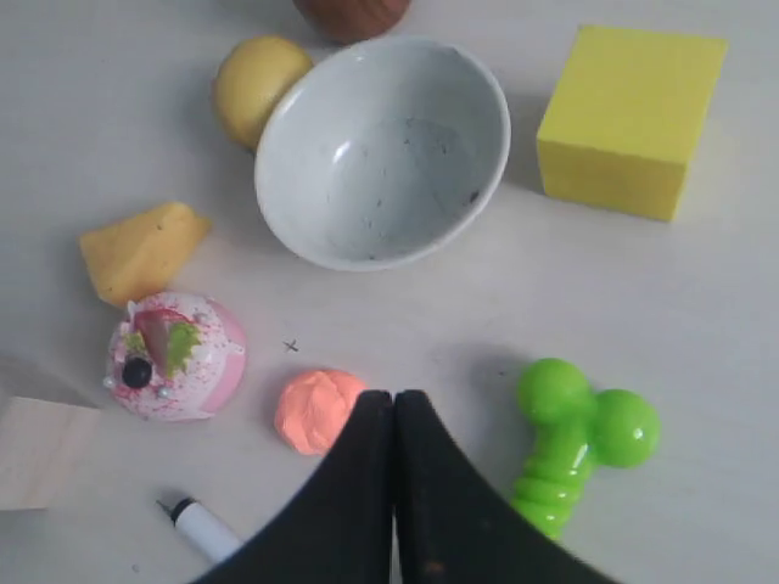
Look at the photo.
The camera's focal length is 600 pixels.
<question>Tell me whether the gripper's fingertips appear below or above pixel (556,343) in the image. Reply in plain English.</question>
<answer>In the image, the gripper's fingertips are below pixel (556,343).</answer>
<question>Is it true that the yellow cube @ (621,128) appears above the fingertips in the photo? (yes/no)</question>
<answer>Yes.</answer>
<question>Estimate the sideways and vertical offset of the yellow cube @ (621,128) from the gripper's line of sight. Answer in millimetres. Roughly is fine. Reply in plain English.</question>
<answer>To center the yellow cube @ (621,128) on the tool axis, the gripper moves 97 millimetres right and 40 millimetres up.</answer>
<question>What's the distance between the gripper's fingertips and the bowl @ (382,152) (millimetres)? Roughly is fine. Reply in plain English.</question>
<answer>Measured from the fingertips, the bowl @ (382,152) is 235 millimetres away.</answer>
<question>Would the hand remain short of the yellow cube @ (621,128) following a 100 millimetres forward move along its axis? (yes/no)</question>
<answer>yes</answer>
